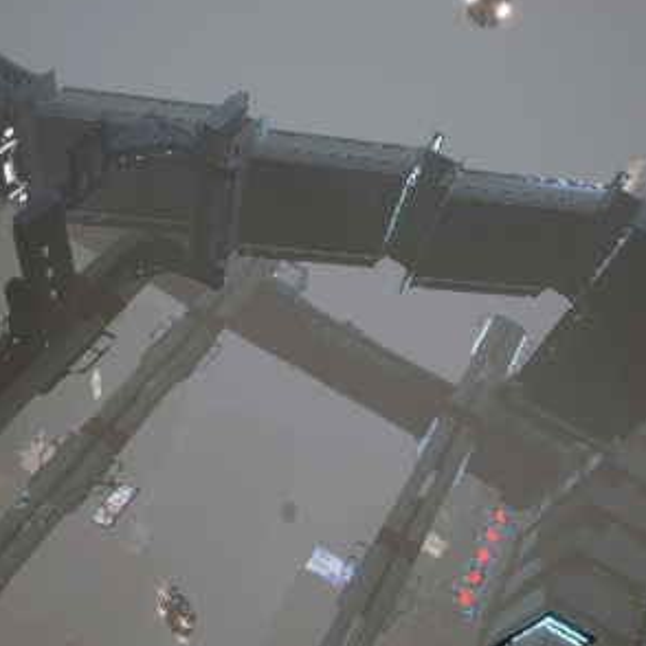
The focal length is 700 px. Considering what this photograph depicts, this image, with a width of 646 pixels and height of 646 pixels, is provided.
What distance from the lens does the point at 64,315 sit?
965 inches

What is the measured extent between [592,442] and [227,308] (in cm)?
2102

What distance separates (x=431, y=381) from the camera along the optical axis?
140 feet

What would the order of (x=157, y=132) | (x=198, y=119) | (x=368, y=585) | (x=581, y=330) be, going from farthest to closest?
(x=368, y=585)
(x=581, y=330)
(x=198, y=119)
(x=157, y=132)

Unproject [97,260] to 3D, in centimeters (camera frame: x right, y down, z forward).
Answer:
(-875, -231, 2757)

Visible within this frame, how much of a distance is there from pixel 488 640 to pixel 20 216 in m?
34.1

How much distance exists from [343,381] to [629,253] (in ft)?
74.3

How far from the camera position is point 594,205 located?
88.9ft

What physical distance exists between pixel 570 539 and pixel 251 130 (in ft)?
86.5

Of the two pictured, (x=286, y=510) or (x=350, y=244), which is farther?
(x=286, y=510)

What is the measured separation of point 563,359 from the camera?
3173 cm

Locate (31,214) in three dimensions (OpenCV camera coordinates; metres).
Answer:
(-8.28, -3.00, 20.31)

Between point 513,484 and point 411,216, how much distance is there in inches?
882

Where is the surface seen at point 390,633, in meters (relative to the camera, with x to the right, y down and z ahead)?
(7.36, 34.26, 73.99)

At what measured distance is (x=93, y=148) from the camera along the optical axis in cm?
2082

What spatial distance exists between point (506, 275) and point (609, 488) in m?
15.9

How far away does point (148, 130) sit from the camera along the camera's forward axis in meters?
23.5

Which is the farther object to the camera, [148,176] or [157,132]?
[148,176]

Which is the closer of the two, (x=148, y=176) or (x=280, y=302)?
(x=148, y=176)

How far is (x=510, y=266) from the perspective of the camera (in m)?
28.8

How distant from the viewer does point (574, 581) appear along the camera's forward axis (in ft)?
111

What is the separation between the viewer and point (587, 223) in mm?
27148

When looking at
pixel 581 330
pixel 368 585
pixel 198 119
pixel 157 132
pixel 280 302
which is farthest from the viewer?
pixel 280 302
